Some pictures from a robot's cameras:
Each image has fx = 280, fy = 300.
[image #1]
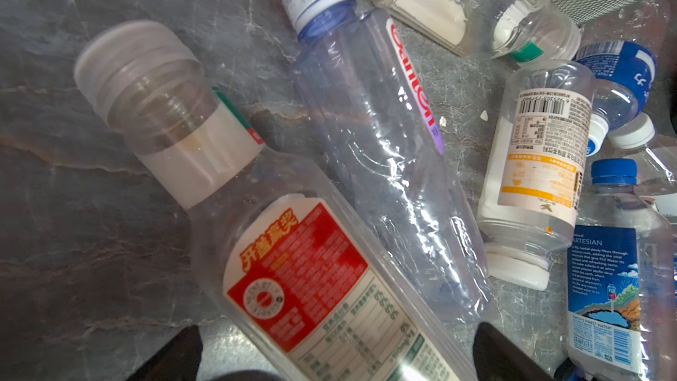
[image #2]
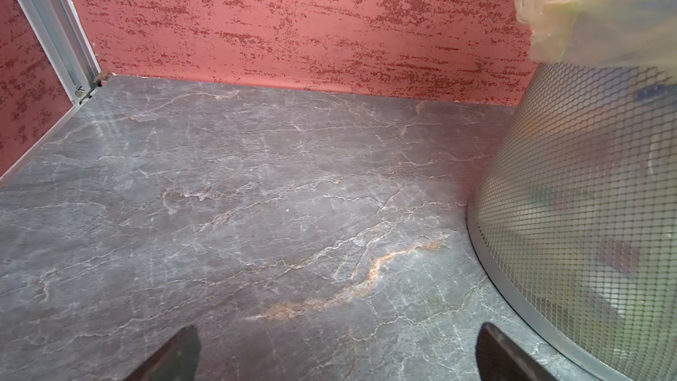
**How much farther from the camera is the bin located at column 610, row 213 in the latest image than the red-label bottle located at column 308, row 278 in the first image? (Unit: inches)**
2.3 inches.

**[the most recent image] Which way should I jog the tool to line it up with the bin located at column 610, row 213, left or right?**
Right.

